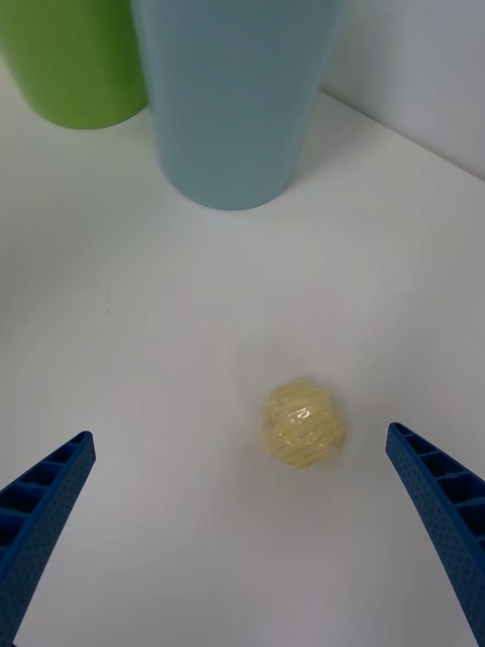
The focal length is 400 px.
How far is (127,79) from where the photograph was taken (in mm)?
400

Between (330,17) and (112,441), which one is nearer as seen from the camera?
(330,17)

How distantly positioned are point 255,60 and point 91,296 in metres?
0.24

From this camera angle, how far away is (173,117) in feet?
1.05

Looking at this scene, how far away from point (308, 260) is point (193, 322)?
13.2 cm

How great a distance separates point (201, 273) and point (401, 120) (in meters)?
0.30

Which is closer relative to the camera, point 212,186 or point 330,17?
point 330,17

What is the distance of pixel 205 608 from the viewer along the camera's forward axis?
11.61 inches

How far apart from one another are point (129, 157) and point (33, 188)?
4.06 inches

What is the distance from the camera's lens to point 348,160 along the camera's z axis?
0.44 meters

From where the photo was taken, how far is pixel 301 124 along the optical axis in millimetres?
333

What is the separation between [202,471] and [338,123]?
409mm

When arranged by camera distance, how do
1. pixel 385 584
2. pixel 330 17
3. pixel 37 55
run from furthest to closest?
pixel 37 55 → pixel 385 584 → pixel 330 17

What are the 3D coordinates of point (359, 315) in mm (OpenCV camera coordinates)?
(116, -10, 383)

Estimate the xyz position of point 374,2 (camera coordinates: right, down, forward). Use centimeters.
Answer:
(13.0, -31.0, 37.5)

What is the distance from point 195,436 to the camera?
33.5 cm

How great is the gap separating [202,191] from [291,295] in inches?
5.31

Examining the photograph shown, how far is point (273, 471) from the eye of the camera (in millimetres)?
330

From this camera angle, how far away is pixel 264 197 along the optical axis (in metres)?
0.40

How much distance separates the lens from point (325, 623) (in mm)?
298

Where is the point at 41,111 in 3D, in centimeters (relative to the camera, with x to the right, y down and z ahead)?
(-21.3, -23.3, 42.5)

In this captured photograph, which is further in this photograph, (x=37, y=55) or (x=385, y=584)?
(x=37, y=55)

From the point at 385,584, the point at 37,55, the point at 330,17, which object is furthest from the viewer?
the point at 37,55
